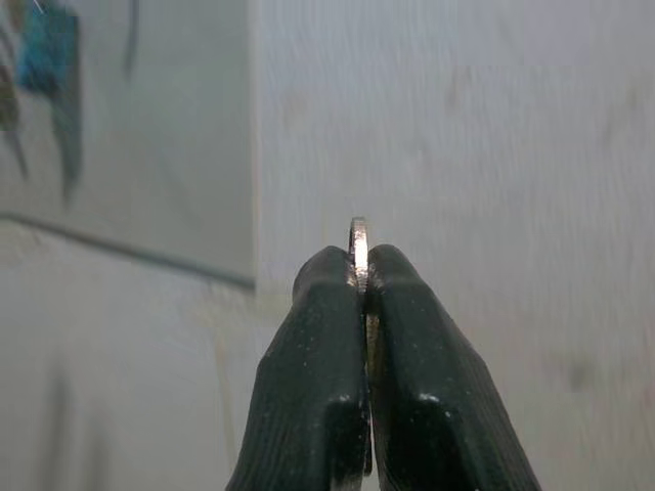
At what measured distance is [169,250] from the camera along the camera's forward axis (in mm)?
273

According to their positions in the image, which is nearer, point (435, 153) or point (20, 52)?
point (435, 153)

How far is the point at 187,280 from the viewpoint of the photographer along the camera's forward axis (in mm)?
278

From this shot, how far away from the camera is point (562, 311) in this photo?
18.2 centimetres

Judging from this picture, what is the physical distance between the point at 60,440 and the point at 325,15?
1.764 feet

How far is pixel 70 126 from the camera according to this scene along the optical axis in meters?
0.263

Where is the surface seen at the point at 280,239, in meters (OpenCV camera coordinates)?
(-0.026, 0.000, 0.231)

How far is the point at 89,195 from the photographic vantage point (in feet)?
0.929

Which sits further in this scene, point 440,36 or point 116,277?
point 116,277

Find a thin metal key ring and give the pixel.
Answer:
(358, 232)

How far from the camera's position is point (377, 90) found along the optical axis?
0.593ft

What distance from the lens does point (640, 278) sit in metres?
0.165

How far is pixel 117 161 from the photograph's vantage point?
259 mm

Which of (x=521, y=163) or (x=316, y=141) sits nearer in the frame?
(x=521, y=163)

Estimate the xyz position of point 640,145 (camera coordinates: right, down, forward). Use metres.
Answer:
(0.113, -0.034, 0.150)

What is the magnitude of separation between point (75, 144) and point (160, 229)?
0.256ft

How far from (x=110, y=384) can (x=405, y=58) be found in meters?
0.376

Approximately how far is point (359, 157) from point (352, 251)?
10.9cm
